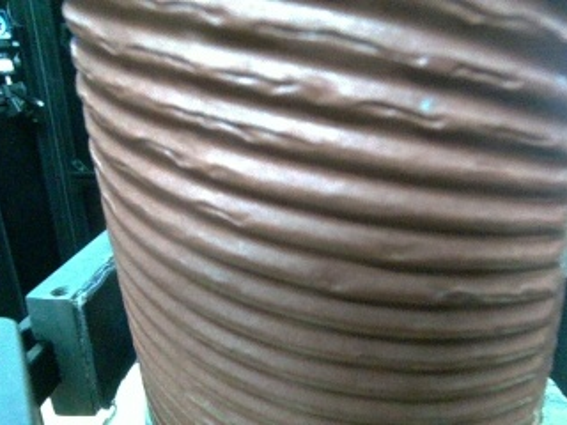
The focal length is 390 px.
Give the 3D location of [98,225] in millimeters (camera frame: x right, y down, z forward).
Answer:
(-636, 46, 1336)

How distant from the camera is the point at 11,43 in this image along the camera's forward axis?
1028 millimetres

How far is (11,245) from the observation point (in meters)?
1.14

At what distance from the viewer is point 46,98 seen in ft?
3.58

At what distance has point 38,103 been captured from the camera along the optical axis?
108.0cm

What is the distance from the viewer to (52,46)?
1078mm

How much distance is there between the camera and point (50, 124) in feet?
3.69

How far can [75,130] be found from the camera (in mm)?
1195

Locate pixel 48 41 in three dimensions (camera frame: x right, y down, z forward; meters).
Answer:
(-0.647, -0.472, 1.070)

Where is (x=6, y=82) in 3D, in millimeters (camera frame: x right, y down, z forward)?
(-742, -349, 1042)

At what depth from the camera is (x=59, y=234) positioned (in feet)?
4.12

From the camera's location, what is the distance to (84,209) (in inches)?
50.53
